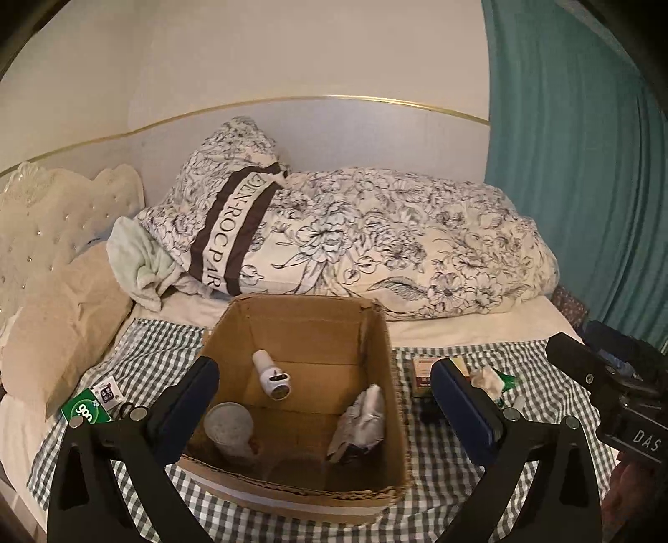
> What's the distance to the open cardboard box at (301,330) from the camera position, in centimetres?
41.2 cm
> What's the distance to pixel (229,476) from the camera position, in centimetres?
15.7 cm
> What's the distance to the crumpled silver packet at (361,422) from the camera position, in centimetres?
24.1 cm
